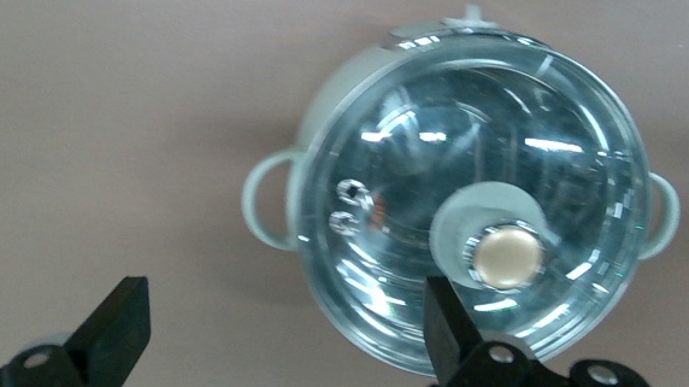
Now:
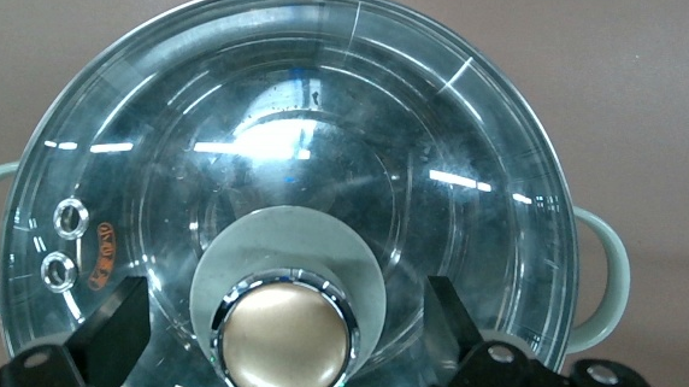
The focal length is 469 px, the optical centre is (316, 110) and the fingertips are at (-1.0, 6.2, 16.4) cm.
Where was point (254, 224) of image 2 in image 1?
[472, 193]
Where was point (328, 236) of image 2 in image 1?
[514, 197]
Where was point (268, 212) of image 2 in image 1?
[478, 185]
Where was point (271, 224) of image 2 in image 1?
[482, 193]
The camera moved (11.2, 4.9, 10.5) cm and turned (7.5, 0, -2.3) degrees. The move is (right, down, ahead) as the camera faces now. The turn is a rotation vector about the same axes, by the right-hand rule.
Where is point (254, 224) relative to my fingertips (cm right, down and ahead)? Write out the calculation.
Match in image 1: (472, 193)
Lens distortion: small
With the camera's turn undone = (472, 193) rotated by (-7.5, 0, 2.3) degrees = (472, 265)
Shift in x = 472 - 254 = 218 px
Pixels from centre = 472 - 316 = 156 px
Depth = (focal length * move right - pixels from centre * move ahead) / shift = (469 * 11.2 - 156 * 10.5) / 218 = (5252.8 - 1638) / 218 = 3614.8 / 218 = 16.6 cm
Right of the camera = (x - centre x) * depth / focal length = (254 - 316) * 16.6 / 469 = -2.2 cm
Down from the camera = (y - centre y) * depth / focal length = (224 - 110) * 16.6 / 469 = 4.0 cm
From the fingertips = (right, down, depth) - fingertips = (-2.2, 4.0, 16.6) - (-1.0, 6.2, 16.4) = (-1.2, -2.2, 0.2) cm
Would closing now pinch that exact spot? no
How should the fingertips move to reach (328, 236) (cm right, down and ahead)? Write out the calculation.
Match in image 1: (514, 197)
Lens distortion: small
With the camera's turn undone = (514, 197) rotated by (-7.5, 0, 2.3) degrees = (516, 271)
Shift in x = 516 - 328 = 188 px
Pixels from centre = 516 - 316 = 200 px
Depth = (focal length * move right - pixels from centre * move ahead) / shift = (469 * 11.2 - 200 * 10.5) / 188 = (5252.8 - 2100) / 188 = 3152.8 / 188 = 16.8 cm
Right of the camera = (x - centre x) * depth / focal length = (328 - 316) * 16.8 / 469 = 0.4 cm
Down from the camera = (y - centre y) * depth / focal length = (236 - 110) * 16.8 / 469 = 4.5 cm
From the fingertips = (right, down, depth) - fingertips = (0.4, 4.5, 16.8) - (-1.0, 6.2, 16.4) = (1.4, -1.7, 0.4) cm
Would closing now pinch that exact spot? maybe
